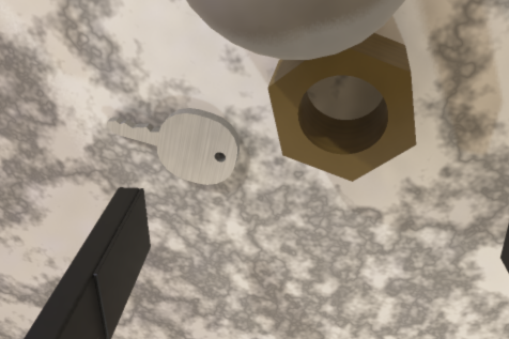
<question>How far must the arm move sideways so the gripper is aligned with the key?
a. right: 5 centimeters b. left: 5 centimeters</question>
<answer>b.</answer>
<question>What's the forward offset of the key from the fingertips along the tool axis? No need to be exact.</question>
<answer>3 centimeters</answer>
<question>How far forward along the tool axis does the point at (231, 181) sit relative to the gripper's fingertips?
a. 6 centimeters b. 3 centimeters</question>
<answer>b.</answer>
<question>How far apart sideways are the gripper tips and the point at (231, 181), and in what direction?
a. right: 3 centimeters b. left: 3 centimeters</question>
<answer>b.</answer>
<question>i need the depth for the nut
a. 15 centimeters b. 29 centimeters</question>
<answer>a.</answer>
